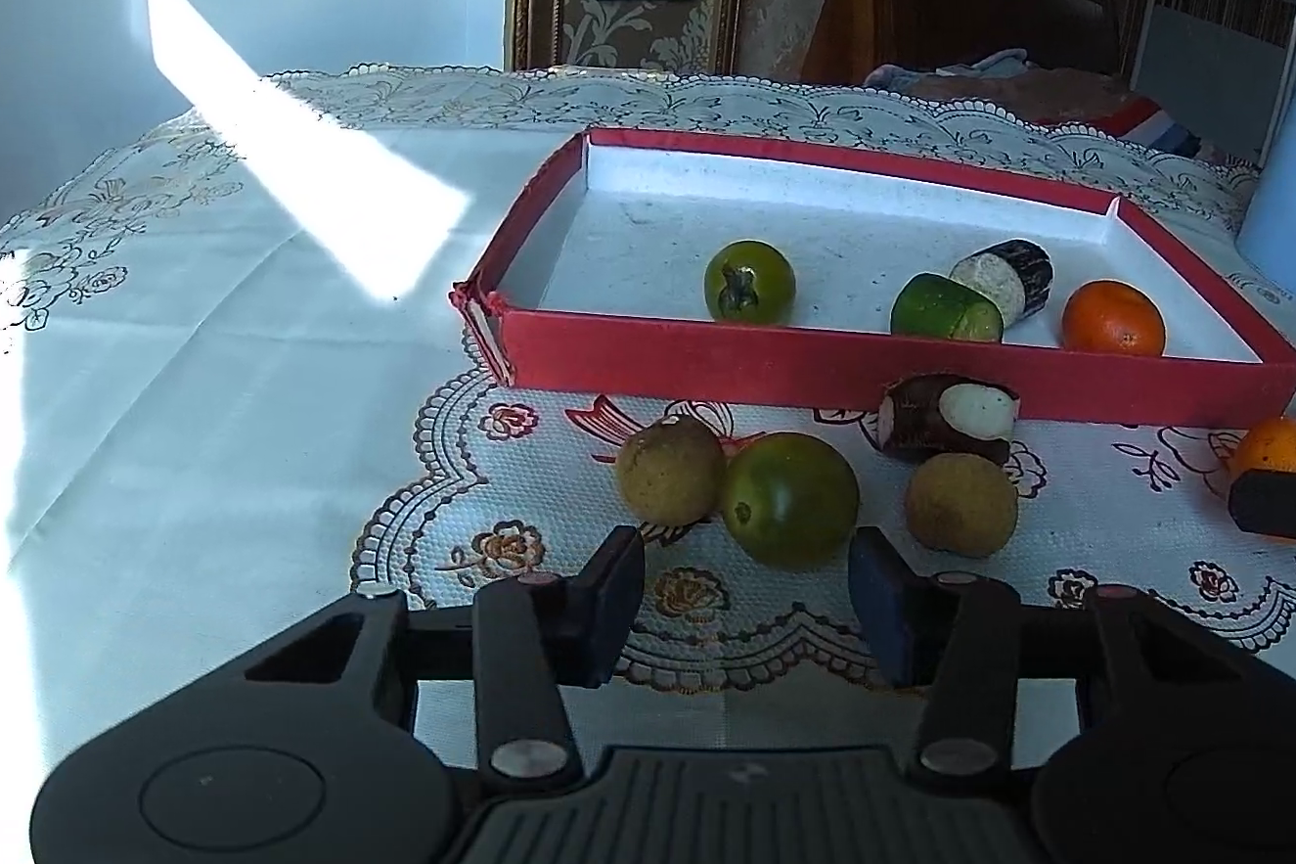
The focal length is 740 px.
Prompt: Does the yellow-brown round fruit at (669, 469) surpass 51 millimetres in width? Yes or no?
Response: no

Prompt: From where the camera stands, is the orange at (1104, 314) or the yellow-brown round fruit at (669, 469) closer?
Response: the yellow-brown round fruit

